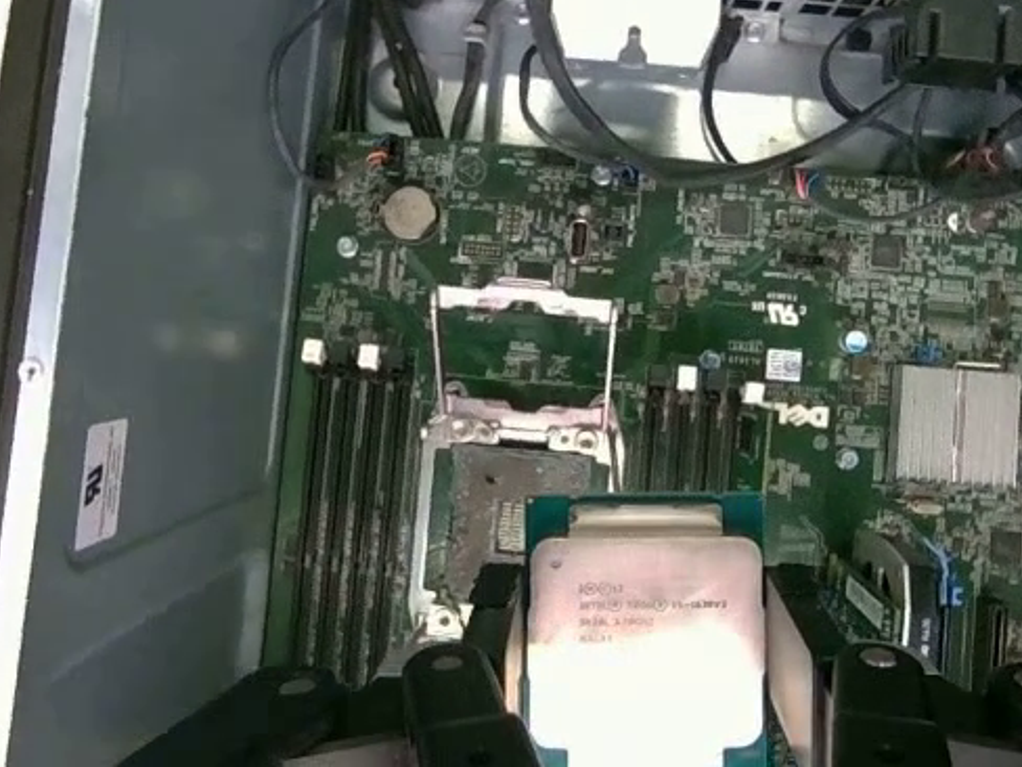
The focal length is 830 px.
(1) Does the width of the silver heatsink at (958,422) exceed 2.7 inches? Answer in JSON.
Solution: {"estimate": false}
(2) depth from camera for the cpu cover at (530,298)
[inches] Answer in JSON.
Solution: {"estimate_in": 12.3}
